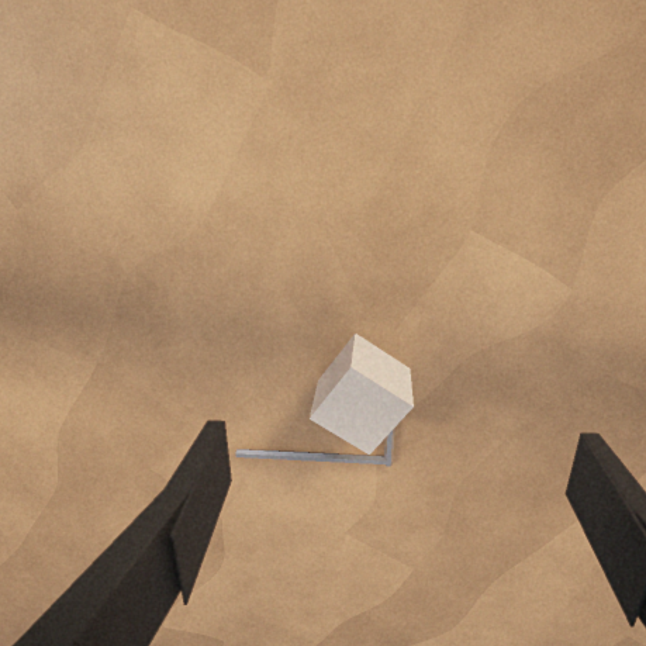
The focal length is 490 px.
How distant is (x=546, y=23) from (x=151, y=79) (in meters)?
0.153

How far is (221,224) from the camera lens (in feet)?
0.729

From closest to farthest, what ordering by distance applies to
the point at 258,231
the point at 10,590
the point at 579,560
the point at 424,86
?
the point at 424,86
the point at 258,231
the point at 579,560
the point at 10,590

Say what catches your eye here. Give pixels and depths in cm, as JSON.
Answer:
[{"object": "hex key", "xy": [325, 456], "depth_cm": 26.6}, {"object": "block", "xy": [362, 394], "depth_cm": 21.2}]

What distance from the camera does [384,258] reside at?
22.0 cm

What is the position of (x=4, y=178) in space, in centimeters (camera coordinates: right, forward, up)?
(-14.1, 22.5, 6.5)

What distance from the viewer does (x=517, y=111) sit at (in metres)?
0.189

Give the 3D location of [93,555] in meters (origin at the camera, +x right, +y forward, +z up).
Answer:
(-0.147, 0.324, -0.149)

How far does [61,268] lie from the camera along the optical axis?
0.789ft

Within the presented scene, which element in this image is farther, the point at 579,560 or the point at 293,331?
the point at 579,560

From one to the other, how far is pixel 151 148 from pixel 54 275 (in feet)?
0.269

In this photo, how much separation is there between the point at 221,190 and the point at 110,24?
7.3cm

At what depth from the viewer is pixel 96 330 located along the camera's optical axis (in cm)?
25.3

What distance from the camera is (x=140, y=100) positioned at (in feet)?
0.670

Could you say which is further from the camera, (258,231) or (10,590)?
(10,590)

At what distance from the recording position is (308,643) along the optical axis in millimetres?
340

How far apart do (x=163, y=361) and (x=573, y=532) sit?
0.808 feet

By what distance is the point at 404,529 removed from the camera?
0.941 ft
